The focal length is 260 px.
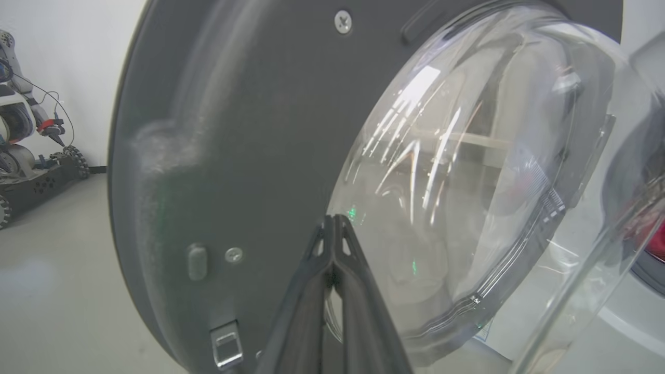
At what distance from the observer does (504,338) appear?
1.555ft
